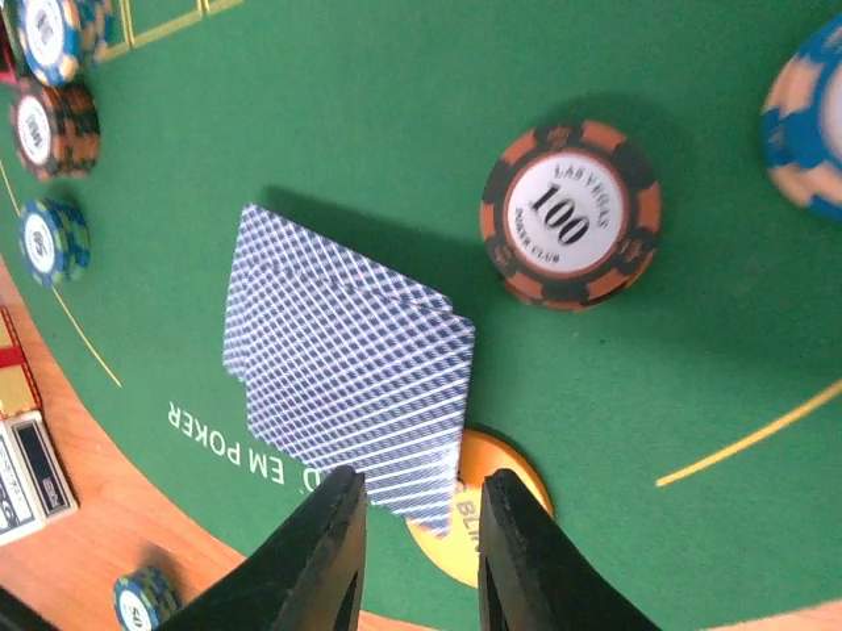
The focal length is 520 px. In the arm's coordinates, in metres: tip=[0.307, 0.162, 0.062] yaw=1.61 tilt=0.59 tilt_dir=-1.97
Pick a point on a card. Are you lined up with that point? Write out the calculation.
Card: at (358, 375)
Where the gripper would land: (528, 406)
Offset right in the image ~ -0.046 m
Offset up in the image ~ 0.005 m
Image right, in the arm's axes = (cos(yaw), sin(yaw)) = (cos(1.61), sin(1.61)) = (-0.039, 0.999)
Image up, in the arm's axes = (-sin(yaw), cos(yaw)) = (-0.999, -0.039)
Move = offset right * image right + offset up * image up = -0.046 * (-0.039, 0.999) + 0.005 * (-0.999, -0.039) = (-0.003, -0.046) m
New position = tip + move = (0.307, 0.162) + (-0.003, -0.046) = (0.304, 0.116) m
Length of the move = sqrt((-0.003)**2 + (-0.046)**2) = 0.046 m
Lined up (within 0.02 m)? 0.046 >= 0.02, so no
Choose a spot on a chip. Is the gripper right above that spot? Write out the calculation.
Chip: at (571, 196)
Where the gripper would land: (528, 406)
Offset right in the image ~ 0.011 m
Offset up in the image ~ 0.055 m
Image right, in the arm's axes = (cos(yaw), sin(yaw)) = (cos(1.61), sin(1.61)) = (-0.039, 0.999)
Image up, in the arm's axes = (-sin(yaw), cos(yaw)) = (-0.999, -0.039)
Move = offset right * image right + offset up * image up = 0.011 * (-0.039, 0.999) + 0.055 * (-0.999, -0.039) = (-0.055, 0.009) m
New position = tip + move = (0.307, 0.162) + (-0.055, 0.009) = (0.252, 0.171) m
Length of the move = sqrt((-0.055)**2 + 0.009**2) = 0.056 m
Lined up (within 0.02 m)? 0.056 >= 0.02, so no
